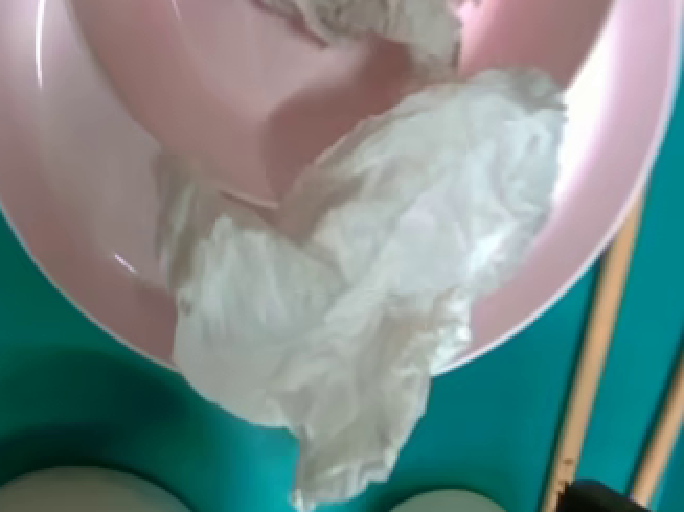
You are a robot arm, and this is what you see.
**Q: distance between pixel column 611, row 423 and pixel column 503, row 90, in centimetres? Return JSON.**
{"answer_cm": 16.5}

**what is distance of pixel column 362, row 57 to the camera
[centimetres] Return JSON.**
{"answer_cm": 18.8}

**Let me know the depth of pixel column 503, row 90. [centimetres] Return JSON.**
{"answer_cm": 12.9}

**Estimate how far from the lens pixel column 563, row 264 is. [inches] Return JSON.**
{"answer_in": 8.1}

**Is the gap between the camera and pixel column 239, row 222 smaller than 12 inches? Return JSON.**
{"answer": true}

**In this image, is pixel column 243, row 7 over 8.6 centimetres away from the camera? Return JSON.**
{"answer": true}

